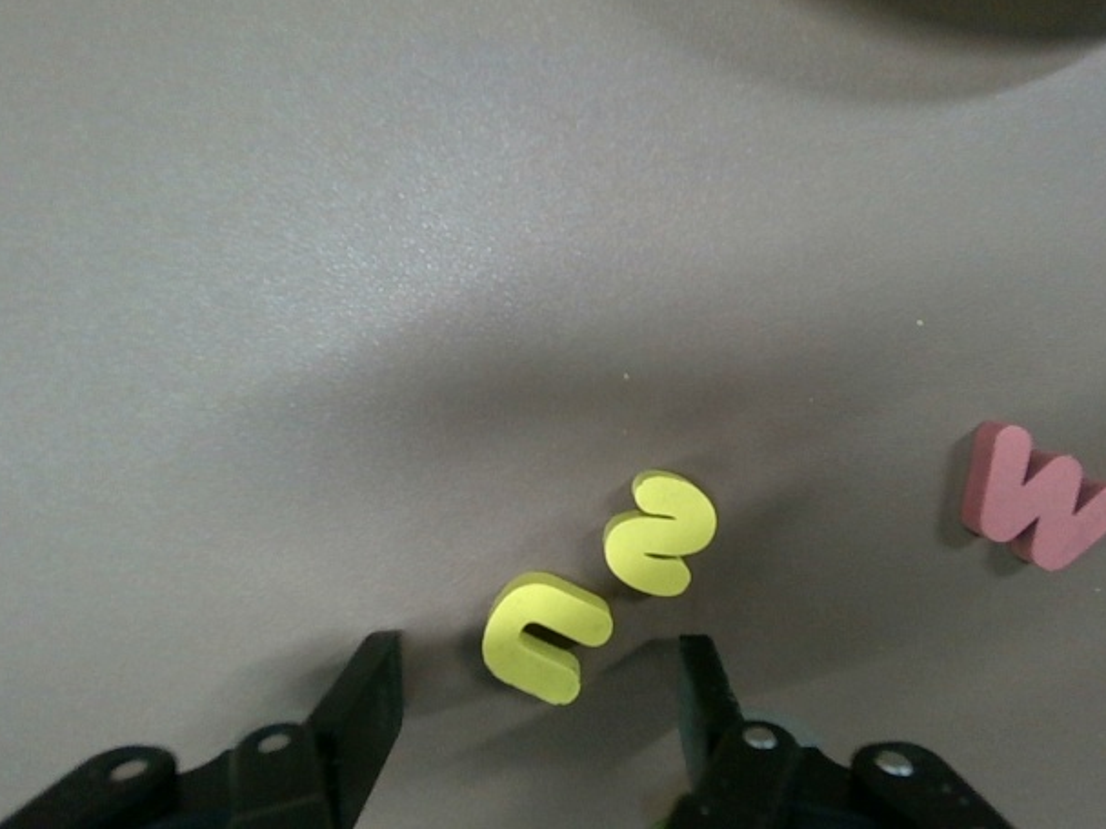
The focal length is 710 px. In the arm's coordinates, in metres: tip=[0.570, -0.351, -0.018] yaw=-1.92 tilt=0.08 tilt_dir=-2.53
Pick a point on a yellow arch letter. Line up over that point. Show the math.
Yellow arch letter: at (512, 644)
Going straight down, the gripper lands at: (538, 667)
Error right in the image ≈ -0.004 m
Error up in the image ≈ 0.014 m
Image right, in the arm's axes = (cos(yaw), sin(yaw)) = (cos(-1.92), sin(-1.92)) = (-0.342, -0.940)
Image up, in the arm's axes = (-sin(yaw), cos(yaw)) = (0.940, -0.342)
Move = error right × image right + error up × image up = -0.004 × (-0.342, -0.940) + 0.014 × (0.940, -0.342) = (0.015, -0.001) m
New position = tip + move = (0.570, -0.351) + (0.015, -0.001) = (0.585, -0.352) m
Distance to move = √(0.015² + (-0.001)²) = 0.015 m
Lined up before moving (within 0.02 m)? 0.015 < 0.02, so yes
